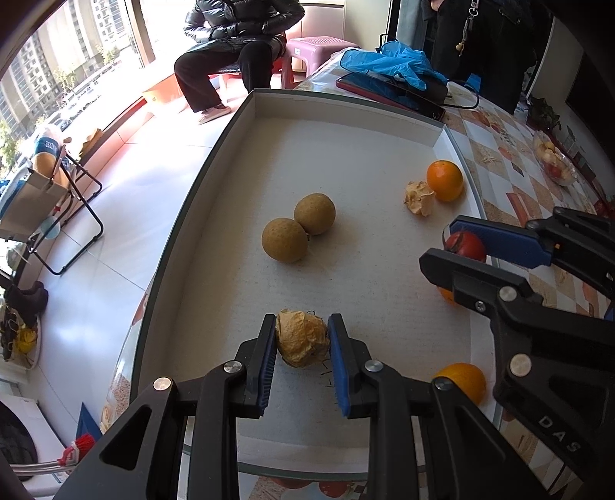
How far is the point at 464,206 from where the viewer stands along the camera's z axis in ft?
0.538

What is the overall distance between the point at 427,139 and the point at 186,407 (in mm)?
297

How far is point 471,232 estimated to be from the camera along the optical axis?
0.305 ft

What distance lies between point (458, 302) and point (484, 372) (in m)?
0.087

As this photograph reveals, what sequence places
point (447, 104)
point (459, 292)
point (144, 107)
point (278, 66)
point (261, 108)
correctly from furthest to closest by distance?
point (144, 107) → point (278, 66) → point (447, 104) → point (261, 108) → point (459, 292)

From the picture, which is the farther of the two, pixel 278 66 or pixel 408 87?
pixel 278 66

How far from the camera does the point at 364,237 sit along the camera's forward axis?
0.526ft

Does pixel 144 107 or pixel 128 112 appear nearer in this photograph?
pixel 128 112

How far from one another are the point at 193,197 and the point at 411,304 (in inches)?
6.17

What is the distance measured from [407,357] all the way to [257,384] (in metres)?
0.098

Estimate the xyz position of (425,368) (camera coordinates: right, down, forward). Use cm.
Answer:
(7.8, 6.7, 12.4)

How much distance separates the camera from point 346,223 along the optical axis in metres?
0.165

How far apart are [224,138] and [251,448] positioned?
217mm

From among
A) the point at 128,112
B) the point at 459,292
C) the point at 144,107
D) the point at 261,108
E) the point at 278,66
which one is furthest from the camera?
the point at 144,107

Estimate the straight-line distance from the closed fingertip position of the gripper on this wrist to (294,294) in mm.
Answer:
20

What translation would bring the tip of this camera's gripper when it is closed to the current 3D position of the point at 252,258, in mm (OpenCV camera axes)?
(-32, -38, 21)

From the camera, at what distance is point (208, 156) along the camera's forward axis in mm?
147

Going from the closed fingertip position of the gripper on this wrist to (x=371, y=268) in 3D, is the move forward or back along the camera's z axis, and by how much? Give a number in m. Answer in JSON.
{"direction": "forward", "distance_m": 0.020}

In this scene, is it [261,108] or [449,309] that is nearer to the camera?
[449,309]

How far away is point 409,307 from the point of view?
0.461ft

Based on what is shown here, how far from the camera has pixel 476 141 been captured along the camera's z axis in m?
0.237

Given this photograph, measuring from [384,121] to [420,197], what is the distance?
114 mm

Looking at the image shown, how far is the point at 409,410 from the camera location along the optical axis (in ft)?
0.182

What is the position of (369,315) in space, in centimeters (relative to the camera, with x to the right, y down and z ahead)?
(4.1, 3.2, 13.8)

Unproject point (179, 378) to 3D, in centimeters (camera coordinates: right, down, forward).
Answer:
(-7.4, 7.0, 11.8)

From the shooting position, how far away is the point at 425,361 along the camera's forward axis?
0.414 ft

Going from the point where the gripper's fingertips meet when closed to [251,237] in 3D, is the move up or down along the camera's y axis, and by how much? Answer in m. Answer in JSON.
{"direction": "up", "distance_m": 0.052}
